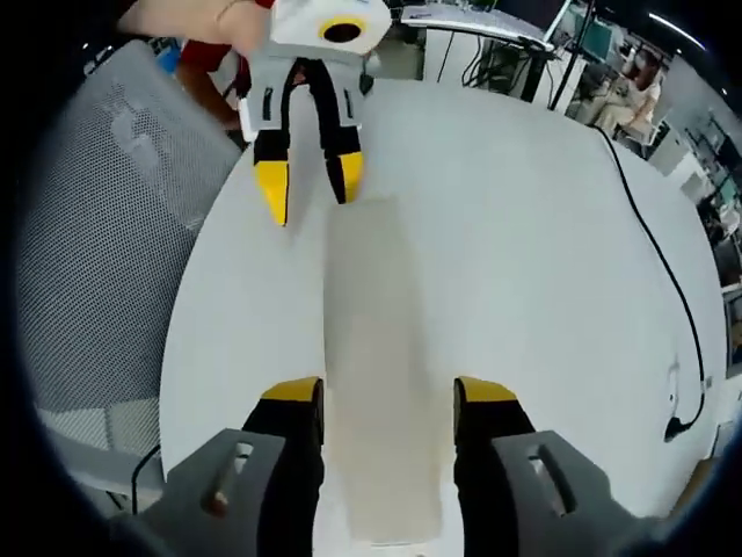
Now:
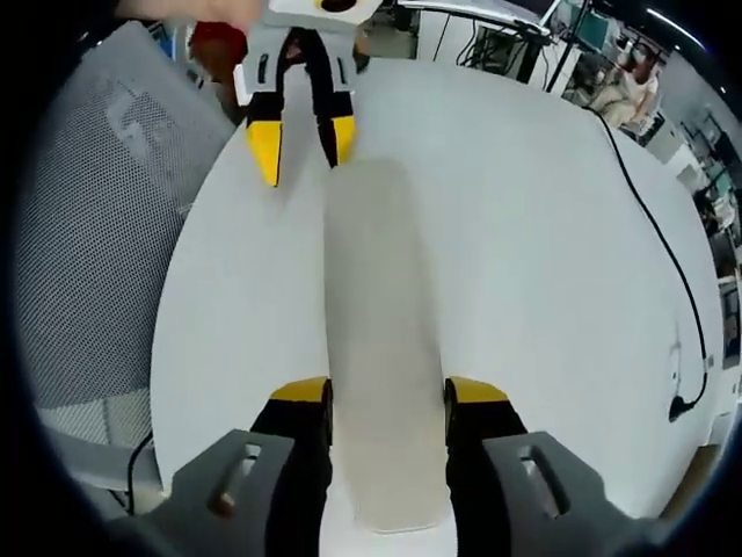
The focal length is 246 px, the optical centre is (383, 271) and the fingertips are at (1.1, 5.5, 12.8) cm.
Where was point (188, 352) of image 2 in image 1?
[198, 365]
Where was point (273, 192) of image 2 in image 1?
[281, 229]
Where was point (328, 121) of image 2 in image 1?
[335, 158]
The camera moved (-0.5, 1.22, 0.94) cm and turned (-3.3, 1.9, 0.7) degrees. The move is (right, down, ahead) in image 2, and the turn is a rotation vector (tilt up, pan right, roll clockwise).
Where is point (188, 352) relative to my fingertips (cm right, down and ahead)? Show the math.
Same point in image 1: (198, 365)
Lens distortion: too large to triangulate
Estimated depth ≈ 13.9 cm
Right of the camera ≈ -15.3 cm
Down from the camera ≈ 6.3 cm
From the fingertips = (right, down, depth) − fingertips = (-15.3, 6.3, 13.9) − (1.1, 5.5, 12.8) = (-16.4, 0.8, 1.1) cm
Would closing now pinch that exact spot? no
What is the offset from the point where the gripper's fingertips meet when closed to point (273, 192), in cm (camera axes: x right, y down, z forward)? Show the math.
Same point in image 1: (281, 229)
Lens distortion: too large to triangulate
Estimated depth ≈ 18.8 cm
Right of the camera ≈ -9.5 cm
Down from the camera ≈ -6.8 cm
From the fingertips = (right, down, depth) − fingertips = (-9.5, -6.8, 18.8) − (1.1, 5.5, 12.8) = (-10.6, -12.3, 6.0) cm
Would closing now pinch that exact spot? no
